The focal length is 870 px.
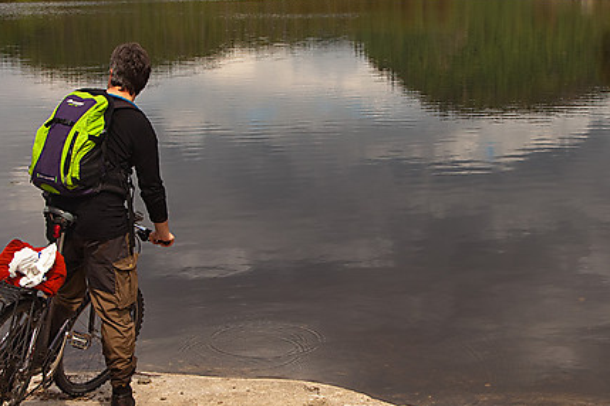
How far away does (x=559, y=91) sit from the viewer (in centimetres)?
3059

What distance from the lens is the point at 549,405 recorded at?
8654mm

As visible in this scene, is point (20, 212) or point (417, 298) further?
point (20, 212)

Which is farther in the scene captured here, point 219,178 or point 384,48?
point 384,48

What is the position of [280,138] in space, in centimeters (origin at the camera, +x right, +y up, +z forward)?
(-61, 167, 2235)

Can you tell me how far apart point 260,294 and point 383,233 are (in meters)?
3.19

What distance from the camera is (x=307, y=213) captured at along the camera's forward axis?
50.9 ft

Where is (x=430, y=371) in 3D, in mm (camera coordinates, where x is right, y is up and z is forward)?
(1354, -1810, 9506)

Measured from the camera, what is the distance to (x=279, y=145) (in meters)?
21.5

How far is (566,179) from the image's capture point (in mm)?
17935

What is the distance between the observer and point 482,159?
64.7 ft

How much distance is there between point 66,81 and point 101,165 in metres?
27.4

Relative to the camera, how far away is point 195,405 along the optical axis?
307 inches

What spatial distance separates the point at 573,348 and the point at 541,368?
0.72 m

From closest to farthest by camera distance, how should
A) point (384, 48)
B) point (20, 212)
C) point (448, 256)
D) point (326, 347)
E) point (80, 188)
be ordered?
point (80, 188), point (326, 347), point (448, 256), point (20, 212), point (384, 48)

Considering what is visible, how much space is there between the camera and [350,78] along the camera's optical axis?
3390cm

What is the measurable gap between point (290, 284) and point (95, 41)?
3996 centimetres

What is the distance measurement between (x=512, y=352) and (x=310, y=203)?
269 inches

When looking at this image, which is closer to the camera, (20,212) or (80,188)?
(80,188)

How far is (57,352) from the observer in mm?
7774

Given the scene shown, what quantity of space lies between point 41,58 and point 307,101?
17805mm

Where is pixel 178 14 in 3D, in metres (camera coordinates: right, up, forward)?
(-11.08, 16.54, 76.14)

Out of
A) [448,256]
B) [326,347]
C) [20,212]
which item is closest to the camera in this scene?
[326,347]
